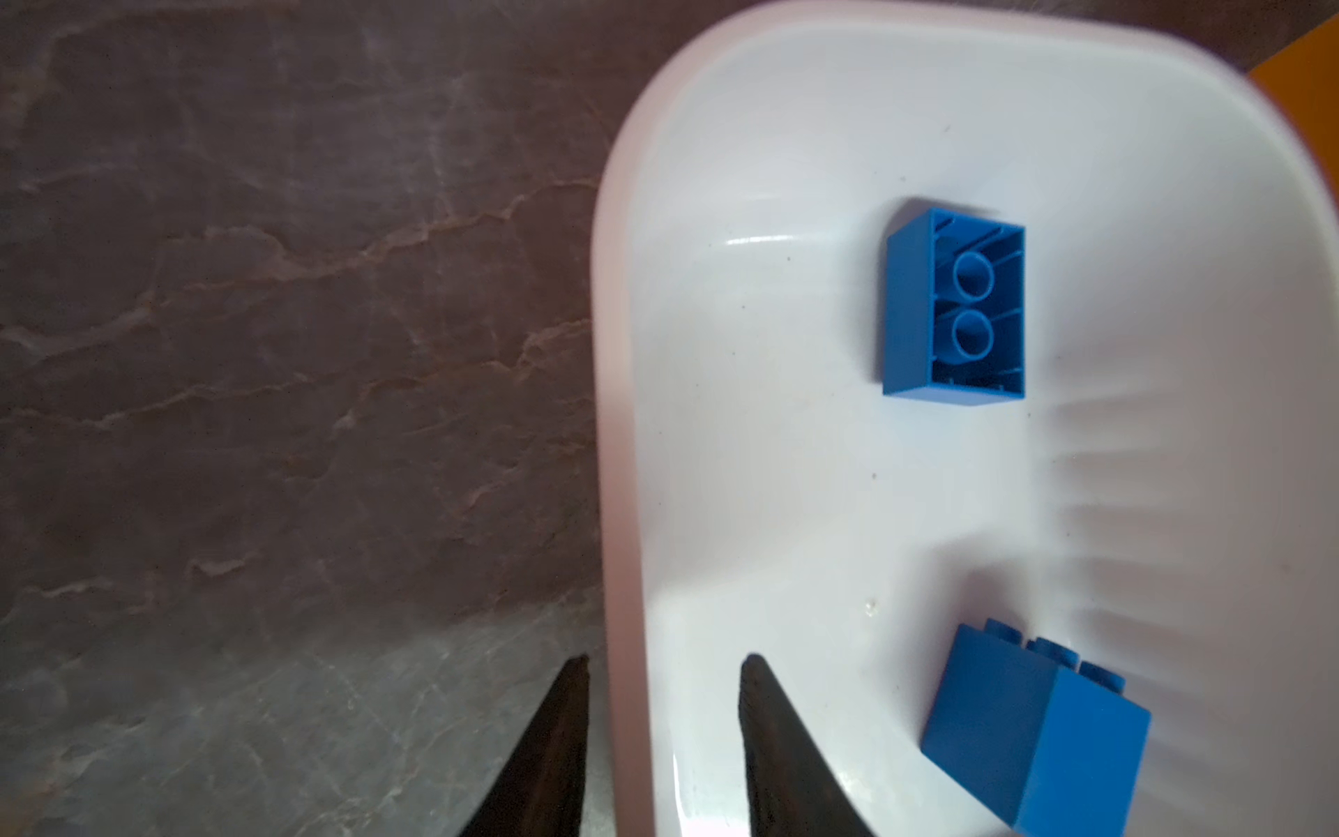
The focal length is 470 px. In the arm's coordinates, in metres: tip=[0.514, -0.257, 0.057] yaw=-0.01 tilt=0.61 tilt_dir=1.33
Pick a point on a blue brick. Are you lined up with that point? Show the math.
Blue brick: at (1034, 730)
Where the gripper would land if lowered vertically: (639, 630)
Error right in the picture ~ 0.097 m
Error up in the picture ~ -0.021 m
Picture right, in the arm's axes = (cos(yaw), sin(yaw)) = (cos(-0.01), sin(-0.01)) = (1.000, -0.010)
Picture up, in the arm's axes = (-sin(yaw), cos(yaw)) = (0.010, 1.000)
Move = error right * picture right + error up * picture up = 0.097 * (1.000, -0.010) + (-0.021) * (0.010, 1.000) = (0.097, -0.022) m
Target = tip + move = (0.514, -0.257) + (0.097, -0.022) = (0.611, -0.279) m
Distance to move = sqrt(0.097**2 + (-0.022)**2) = 0.099 m
Lined up (within 0.02 m)? 0.099 >= 0.02, so no
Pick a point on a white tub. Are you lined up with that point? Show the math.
White tub: at (825, 518)
Where the gripper would land if lowered vertically: (639, 630)
Error right in the picture ~ 0.057 m
Error up in the picture ~ 0.028 m
Picture right, in the arm's axes = (cos(yaw), sin(yaw)) = (cos(-0.01), sin(-0.01)) = (1.000, -0.010)
Picture up, in the arm's axes = (-sin(yaw), cos(yaw)) = (0.010, 1.000)
Move = error right * picture right + error up * picture up = 0.057 * (1.000, -0.010) + 0.028 * (0.010, 1.000) = (0.057, 0.027) m
Target = tip + move = (0.514, -0.257) + (0.057, 0.027) = (0.571, -0.230) m
Distance to move = sqrt(0.057**2 + 0.027**2) = 0.063 m
Lined up (within 0.02 m)? 0.063 >= 0.02, so no
